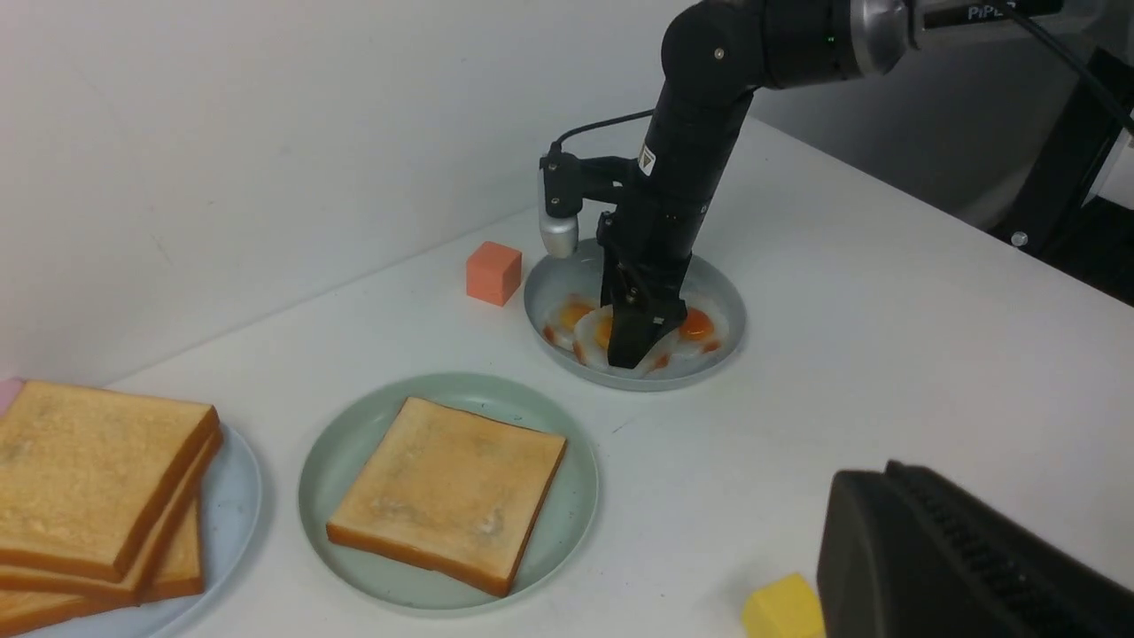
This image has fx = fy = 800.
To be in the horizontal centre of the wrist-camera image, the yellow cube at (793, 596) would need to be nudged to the left.
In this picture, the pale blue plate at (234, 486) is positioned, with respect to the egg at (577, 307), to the left.
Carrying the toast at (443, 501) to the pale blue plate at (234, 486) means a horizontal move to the left in the frame.
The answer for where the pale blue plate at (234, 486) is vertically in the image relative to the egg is down.
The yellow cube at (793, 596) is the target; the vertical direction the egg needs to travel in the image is down.
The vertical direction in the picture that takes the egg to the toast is down.
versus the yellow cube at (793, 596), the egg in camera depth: farther
